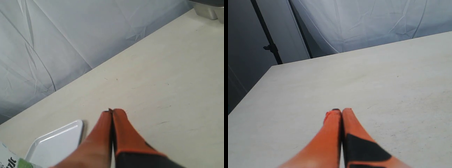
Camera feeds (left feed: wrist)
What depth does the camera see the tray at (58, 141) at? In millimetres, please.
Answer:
Roughly 445 millimetres.
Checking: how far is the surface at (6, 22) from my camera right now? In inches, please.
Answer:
I'd say 24.3 inches.
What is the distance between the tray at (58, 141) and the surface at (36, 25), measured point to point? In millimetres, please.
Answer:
423 millimetres or so.
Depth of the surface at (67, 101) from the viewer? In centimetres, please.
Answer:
58.0 centimetres.
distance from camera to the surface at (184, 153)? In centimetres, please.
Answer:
That's 26.5 centimetres.
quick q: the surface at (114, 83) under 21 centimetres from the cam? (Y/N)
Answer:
N
